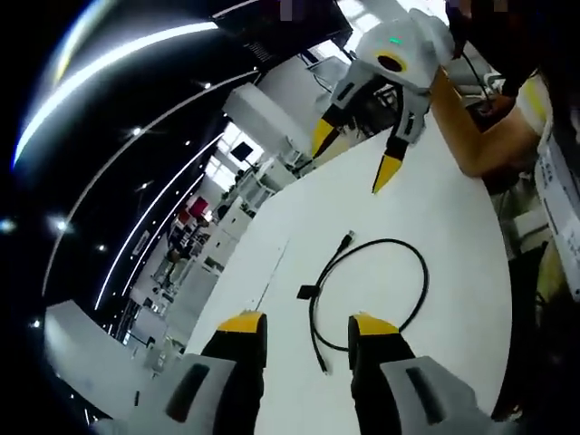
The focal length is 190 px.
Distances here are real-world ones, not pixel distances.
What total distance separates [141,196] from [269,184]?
132.67 inches

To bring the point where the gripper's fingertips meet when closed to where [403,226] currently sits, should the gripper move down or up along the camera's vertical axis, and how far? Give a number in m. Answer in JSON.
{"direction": "up", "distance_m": 0.047}

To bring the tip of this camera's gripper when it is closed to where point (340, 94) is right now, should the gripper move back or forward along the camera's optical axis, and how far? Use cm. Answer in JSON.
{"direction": "forward", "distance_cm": 5.7}

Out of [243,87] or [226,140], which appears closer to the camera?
[243,87]

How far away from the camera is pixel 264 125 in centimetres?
376.0

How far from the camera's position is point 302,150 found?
395.7 cm

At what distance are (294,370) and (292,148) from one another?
12.313 feet

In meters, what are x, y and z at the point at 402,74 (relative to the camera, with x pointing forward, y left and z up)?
(0.130, -0.099, 0.151)

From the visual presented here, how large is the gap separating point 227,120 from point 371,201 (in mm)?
5656

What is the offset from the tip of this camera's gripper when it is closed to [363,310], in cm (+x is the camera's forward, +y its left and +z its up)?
(15.3, -9.8, -8.9)

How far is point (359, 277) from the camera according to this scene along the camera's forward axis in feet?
1.092

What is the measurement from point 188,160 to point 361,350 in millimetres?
5691

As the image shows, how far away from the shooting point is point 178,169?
14.008 feet

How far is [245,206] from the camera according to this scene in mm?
2751

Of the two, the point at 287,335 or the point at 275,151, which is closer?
the point at 287,335

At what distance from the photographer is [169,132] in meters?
2.778

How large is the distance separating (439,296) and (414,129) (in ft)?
0.700

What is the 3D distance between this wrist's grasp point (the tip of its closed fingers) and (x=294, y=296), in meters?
0.322

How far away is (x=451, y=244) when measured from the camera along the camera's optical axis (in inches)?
9.09

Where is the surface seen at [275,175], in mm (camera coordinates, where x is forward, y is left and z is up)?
(3101, 492, 810)

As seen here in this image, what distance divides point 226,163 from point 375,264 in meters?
5.876

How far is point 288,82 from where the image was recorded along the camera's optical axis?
3887mm

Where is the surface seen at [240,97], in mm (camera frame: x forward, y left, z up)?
(3405, 1419, 2806)

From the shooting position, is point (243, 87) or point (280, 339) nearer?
point (280, 339)

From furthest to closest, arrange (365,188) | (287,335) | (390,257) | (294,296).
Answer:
1. (365,188)
2. (294,296)
3. (287,335)
4. (390,257)

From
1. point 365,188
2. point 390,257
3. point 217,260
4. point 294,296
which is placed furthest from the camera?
point 217,260

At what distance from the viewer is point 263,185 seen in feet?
9.521
